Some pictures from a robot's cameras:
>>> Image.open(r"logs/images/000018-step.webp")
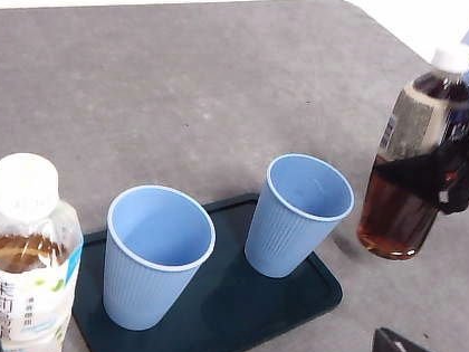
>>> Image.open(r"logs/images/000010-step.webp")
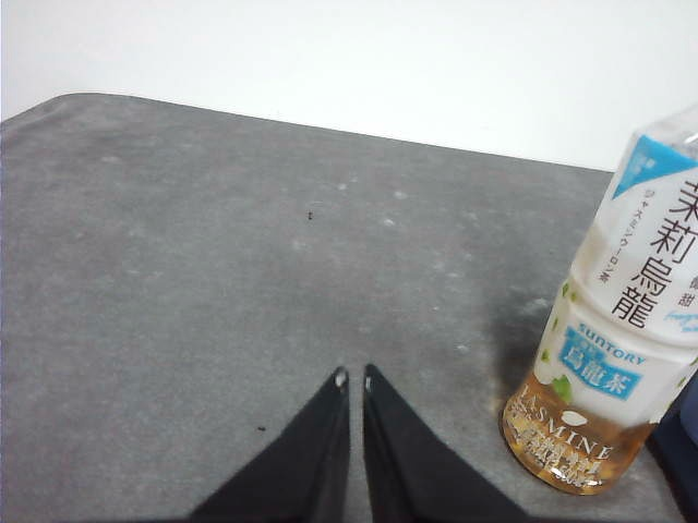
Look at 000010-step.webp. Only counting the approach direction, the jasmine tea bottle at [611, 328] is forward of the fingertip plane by 80 millimetres.
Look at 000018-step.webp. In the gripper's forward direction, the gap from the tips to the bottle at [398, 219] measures 378 millimetres.
